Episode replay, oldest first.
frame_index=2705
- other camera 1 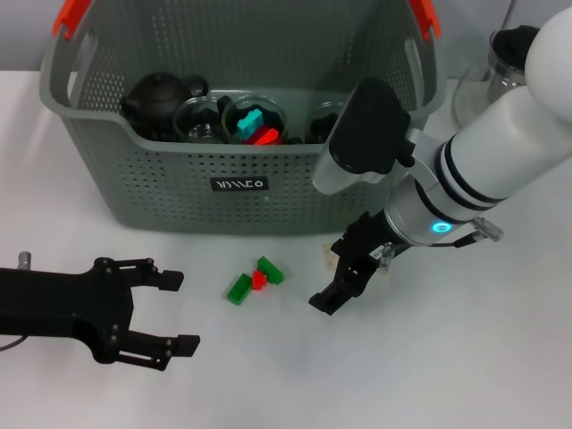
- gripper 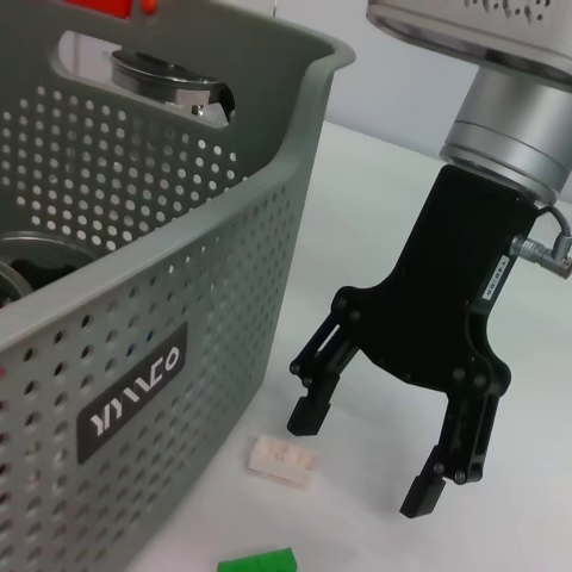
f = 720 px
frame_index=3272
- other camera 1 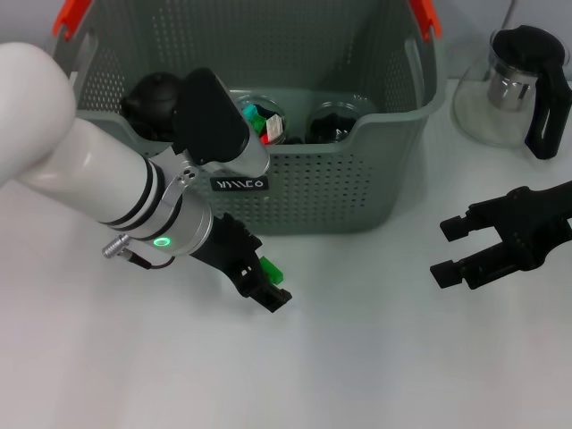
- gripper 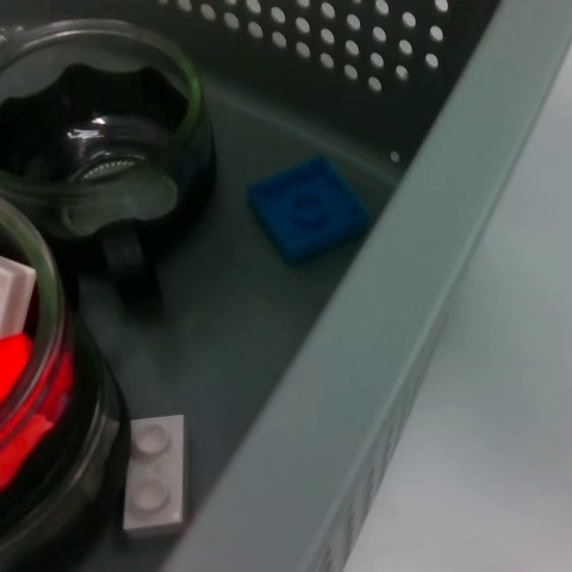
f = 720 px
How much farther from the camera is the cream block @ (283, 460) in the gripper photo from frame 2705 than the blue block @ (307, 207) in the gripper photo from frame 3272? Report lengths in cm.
9.5
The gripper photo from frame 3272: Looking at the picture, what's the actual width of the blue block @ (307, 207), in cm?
3.4
